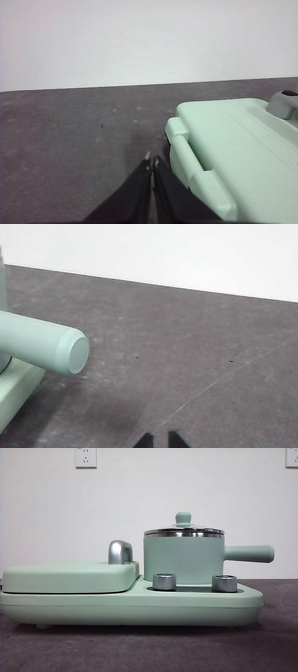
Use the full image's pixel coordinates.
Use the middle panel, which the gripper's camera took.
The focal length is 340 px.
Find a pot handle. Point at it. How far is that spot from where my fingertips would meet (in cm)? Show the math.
Where the fingertips would meet: at (162, 444), depth ≈ 12.3 cm
Pot handle: at (26, 338), depth ≈ 21.6 cm
Forward = object depth − fingertip depth = 21.6 − 12.3 = 9.3 cm
Right of the fingertips ≈ -8.5 cm
Down from the fingertips ≈ -4.5 cm
Distance = √(forward² + right² + down²) = √(9.3² + (-8.5)² + (-4.5)²) = 13.4 cm
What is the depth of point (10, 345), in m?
0.221
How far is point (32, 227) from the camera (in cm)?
69.9
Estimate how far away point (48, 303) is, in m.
0.575
